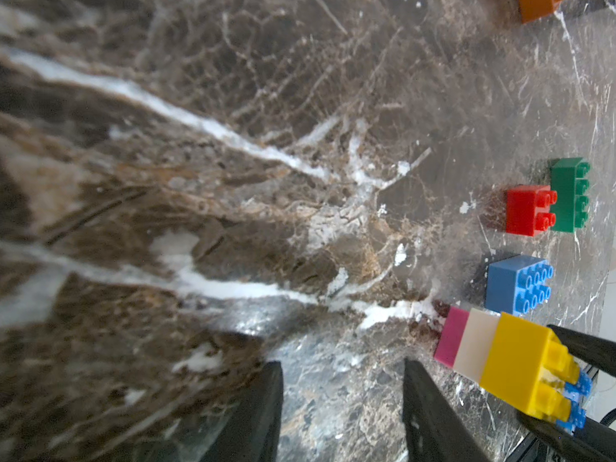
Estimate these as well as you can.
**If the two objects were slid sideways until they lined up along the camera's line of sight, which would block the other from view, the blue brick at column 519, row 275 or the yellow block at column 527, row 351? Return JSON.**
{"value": "the yellow block"}

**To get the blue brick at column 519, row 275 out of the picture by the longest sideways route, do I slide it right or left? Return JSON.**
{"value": "left"}

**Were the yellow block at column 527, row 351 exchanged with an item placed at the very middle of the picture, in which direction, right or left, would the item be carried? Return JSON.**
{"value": "right"}

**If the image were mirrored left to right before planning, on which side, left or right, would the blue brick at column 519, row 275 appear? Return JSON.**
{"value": "left"}

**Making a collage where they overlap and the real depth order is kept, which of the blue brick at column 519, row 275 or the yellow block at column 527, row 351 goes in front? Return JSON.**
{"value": "the yellow block"}

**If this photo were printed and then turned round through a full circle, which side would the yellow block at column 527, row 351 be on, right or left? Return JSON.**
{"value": "right"}

